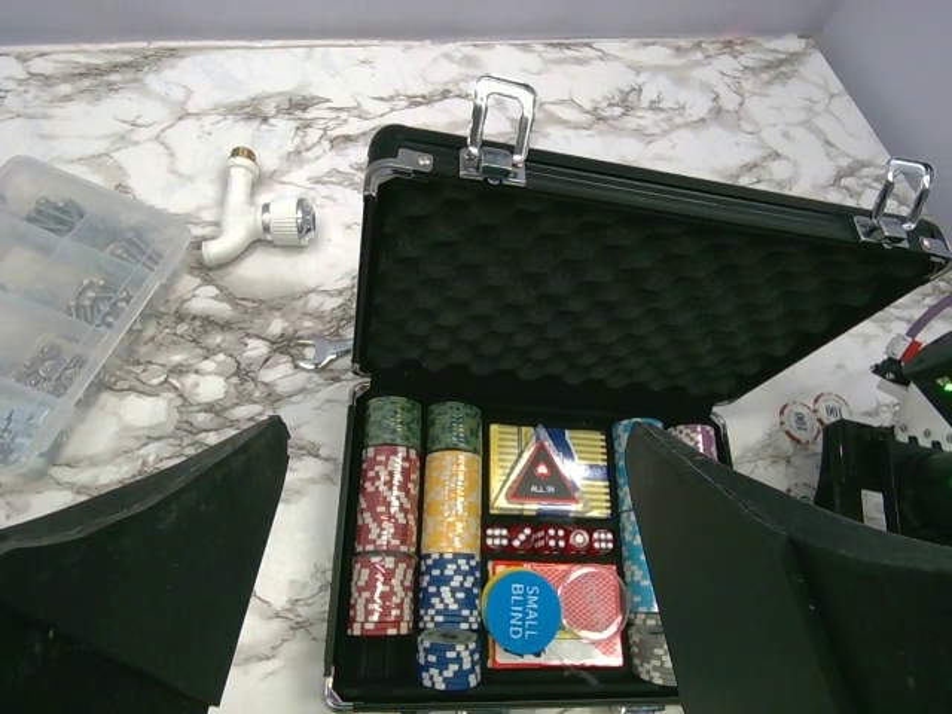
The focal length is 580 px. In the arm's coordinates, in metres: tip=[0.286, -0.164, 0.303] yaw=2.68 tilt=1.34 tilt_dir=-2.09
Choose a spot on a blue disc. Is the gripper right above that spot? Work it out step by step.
Blue disc: at (524, 610)
Going straight down, the gripper lands at: (379, 562)
Gap right in the image ≈ 0.094 m
Gap up in the image ≈ -0.026 m
Image right, in the arm's axes = (cos(yaw), sin(yaw)) = (cos(2.68), sin(2.68)) = (-0.895, 0.445)
Image up, in the arm's axes = (-sin(yaw), cos(yaw)) = (-0.445, -0.895)
Move = gap right × image right + gap up × image up = 0.094 × (-0.895, 0.445) + (-0.026) × (-0.445, -0.895) = (-0.073, 0.065) m
Target = tip + move = (0.286, -0.164) + (-0.073, 0.065) = (0.213, -0.099) m
Length of the move = √((-0.073)² + 0.065²) = 0.098 m
Lined up (within 0.02 m)? 0.098 ≥ 0.02, so no
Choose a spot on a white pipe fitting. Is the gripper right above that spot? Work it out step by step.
White pipe fitting: at (283, 222)
Going straight down, the gripper lands at: (379, 562)
Gap right in the image ≈ -0.093 m
Gap up in the image ≈ 0.252 m
Image right, in the arm's axes = (cos(yaw), sin(yaw)) = (cos(2.68), sin(2.68)) = (-0.895, 0.445)
Image up, in the arm's axes = (-sin(yaw), cos(yaw)) = (-0.445, -0.895)
Move = gap right × image right + gap up × image up = -0.093 × (-0.895, 0.445) + 0.252 × (-0.445, -0.895) = (-0.029, -0.267) m
Target = tip + move = (0.286, -0.164) + (-0.029, -0.267) = (0.257, -0.431) m
Length of the move = √((-0.029)² + (-0.267)²) = 0.269 m
Lined up (within 0.02 m)? 0.269 ≥ 0.02, so no
